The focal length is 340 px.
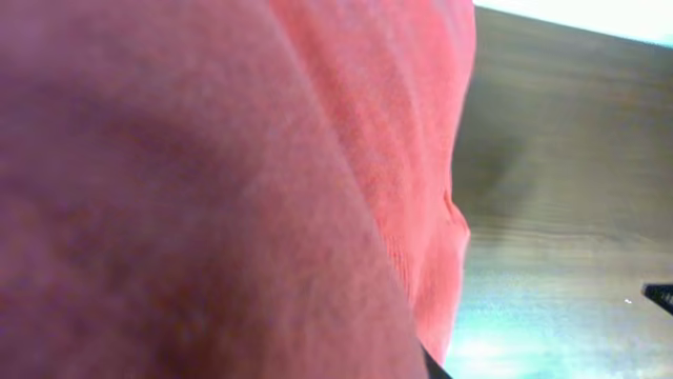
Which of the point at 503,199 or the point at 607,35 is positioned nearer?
the point at 503,199

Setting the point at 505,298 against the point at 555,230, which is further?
the point at 555,230

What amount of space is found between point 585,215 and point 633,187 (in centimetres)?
13.9

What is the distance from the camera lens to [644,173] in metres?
0.66

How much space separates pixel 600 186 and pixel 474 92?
1.002 feet

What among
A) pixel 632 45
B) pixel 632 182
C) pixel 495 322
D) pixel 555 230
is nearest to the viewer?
pixel 495 322

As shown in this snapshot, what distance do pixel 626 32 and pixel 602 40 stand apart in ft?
0.19

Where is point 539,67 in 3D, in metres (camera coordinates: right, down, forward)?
(0.373, -0.226, 0.626)

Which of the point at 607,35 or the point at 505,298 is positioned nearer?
the point at 505,298

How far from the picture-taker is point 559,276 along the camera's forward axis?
0.58 m

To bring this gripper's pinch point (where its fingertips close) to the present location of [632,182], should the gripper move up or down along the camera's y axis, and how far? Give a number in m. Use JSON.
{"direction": "up", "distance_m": 0.048}

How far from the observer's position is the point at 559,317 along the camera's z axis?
0.57m

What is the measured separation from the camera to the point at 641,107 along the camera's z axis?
2.247 feet

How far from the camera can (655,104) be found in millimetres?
697

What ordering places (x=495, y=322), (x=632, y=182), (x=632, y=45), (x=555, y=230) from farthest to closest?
(x=632, y=45) → (x=632, y=182) → (x=555, y=230) → (x=495, y=322)

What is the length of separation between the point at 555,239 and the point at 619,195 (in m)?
0.18

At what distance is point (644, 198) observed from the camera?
0.65 metres

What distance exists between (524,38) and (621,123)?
0.27m

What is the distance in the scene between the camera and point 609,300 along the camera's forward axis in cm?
59.8

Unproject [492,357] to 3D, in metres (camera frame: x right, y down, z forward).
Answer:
(0.238, 0.258, 0.523)

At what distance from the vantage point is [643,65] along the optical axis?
2.303ft

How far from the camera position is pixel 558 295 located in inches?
22.47

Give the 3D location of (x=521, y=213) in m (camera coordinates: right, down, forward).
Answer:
(0.308, 0.039, 0.572)

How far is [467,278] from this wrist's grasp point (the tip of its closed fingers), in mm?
490

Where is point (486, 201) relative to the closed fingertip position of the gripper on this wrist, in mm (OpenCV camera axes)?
(243, -15, 462)

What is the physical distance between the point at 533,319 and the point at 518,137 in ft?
1.00
